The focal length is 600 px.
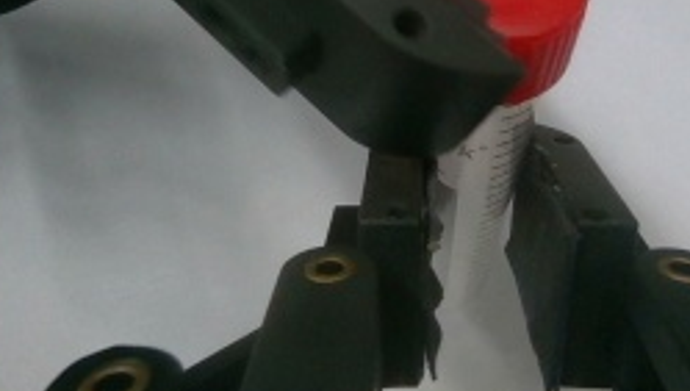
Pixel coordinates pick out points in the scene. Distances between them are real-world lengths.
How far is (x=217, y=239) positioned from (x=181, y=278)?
18 mm

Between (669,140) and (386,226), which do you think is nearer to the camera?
(386,226)

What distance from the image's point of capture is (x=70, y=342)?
0.703 ft

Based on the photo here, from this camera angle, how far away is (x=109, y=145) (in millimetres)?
255

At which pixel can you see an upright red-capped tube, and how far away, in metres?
(538, 18), 0.063 metres

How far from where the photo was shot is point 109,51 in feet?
0.93

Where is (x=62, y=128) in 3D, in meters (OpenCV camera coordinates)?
(-0.116, -0.028, 0.262)

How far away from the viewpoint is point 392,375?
3.28 inches

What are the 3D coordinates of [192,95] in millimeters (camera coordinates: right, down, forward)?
(-64, -43, 263)

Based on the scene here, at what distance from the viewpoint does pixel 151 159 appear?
9.80 inches

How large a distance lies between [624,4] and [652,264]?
0.23 metres

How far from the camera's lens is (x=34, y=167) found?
9.99 inches

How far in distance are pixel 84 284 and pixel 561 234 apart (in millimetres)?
191

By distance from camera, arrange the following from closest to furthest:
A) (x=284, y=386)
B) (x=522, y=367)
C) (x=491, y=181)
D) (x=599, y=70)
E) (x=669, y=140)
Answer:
(x=284, y=386) → (x=491, y=181) → (x=522, y=367) → (x=669, y=140) → (x=599, y=70)

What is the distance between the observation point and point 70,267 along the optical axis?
22.9cm

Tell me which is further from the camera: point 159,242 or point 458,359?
point 159,242

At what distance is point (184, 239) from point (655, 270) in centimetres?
18.6

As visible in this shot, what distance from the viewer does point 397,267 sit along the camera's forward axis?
0.08 meters
